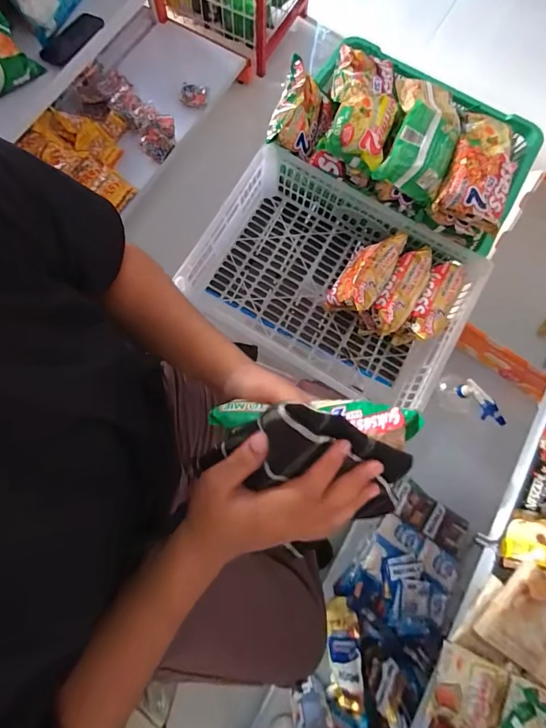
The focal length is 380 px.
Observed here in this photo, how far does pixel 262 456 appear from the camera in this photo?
11.57 inches

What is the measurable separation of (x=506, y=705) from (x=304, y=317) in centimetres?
58.9

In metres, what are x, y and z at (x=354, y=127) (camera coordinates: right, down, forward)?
(0.132, -0.388, 0.566)

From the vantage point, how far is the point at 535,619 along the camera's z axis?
538mm

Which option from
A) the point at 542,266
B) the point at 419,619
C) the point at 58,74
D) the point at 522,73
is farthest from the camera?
the point at 522,73

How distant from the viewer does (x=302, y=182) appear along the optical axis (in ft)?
2.165

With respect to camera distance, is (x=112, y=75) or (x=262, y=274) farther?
(x=112, y=75)

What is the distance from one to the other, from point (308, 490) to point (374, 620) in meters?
0.794

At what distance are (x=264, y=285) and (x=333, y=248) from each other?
0.162 metres

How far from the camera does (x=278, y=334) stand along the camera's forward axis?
730mm

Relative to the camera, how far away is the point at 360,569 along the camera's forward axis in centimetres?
94.5

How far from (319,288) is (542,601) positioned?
54.7cm

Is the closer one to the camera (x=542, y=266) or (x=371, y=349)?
(x=371, y=349)

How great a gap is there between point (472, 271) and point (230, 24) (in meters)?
1.173

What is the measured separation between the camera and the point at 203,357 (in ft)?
1.220

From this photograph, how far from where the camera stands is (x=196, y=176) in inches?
41.96

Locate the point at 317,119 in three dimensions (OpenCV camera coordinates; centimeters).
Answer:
(8.2, -45.2, 63.5)

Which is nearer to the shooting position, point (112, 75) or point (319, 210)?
point (319, 210)

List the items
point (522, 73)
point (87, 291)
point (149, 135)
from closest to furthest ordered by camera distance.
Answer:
point (87, 291) → point (149, 135) → point (522, 73)

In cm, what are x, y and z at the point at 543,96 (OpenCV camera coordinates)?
(134.1, -134.3, 173.3)

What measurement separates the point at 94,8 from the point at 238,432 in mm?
977

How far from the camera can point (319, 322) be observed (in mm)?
738

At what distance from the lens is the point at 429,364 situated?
642 mm
